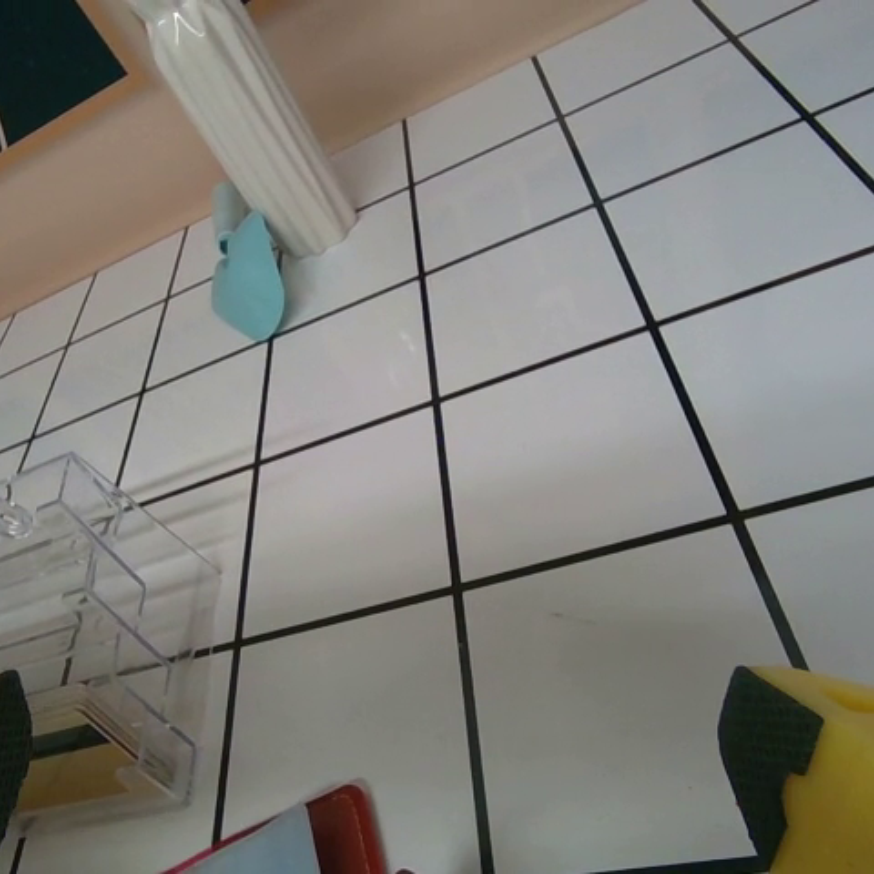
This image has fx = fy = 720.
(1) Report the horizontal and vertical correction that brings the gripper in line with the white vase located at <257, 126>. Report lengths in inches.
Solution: left 2.3 inches / up 2.1 inches
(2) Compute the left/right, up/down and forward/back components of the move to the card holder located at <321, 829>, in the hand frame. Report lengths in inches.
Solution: left 0.5 inches / down 5.7 inches / forward 3.4 inches
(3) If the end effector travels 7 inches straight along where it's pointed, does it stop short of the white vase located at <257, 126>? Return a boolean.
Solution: true
